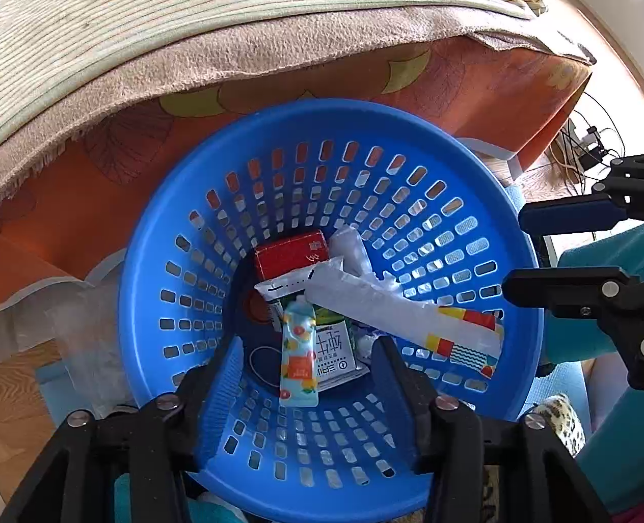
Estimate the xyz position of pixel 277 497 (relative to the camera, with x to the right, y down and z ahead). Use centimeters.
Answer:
(-2.2, 12.6, 13.2)

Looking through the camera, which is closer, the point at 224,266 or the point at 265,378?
the point at 224,266

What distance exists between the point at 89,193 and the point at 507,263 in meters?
0.275

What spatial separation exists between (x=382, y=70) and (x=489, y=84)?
133 mm

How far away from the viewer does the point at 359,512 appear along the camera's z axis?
0.420 ft

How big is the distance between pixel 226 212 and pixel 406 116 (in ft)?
0.466

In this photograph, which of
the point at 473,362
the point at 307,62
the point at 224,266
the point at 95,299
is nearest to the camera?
the point at 307,62

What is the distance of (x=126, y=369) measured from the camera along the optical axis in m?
0.126

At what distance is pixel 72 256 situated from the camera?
0.639ft

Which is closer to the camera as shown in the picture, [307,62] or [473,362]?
[307,62]

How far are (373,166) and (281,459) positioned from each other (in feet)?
0.718

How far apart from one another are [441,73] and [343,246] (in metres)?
0.205

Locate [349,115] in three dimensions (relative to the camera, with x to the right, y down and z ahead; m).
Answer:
(0.018, -0.089, 0.178)

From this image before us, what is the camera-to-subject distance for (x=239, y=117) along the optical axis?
168mm

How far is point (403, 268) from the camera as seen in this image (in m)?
0.327

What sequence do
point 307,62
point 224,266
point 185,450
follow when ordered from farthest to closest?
point 224,266 → point 307,62 → point 185,450

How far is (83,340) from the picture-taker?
0.321 metres

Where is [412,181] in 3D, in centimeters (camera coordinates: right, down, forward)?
(6.8, -6.0, 22.5)

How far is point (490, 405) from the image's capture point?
0.547 ft

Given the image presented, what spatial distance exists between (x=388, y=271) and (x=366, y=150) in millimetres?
164

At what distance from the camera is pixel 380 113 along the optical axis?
0.575ft

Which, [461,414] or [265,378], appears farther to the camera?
[265,378]

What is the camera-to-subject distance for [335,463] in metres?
0.188
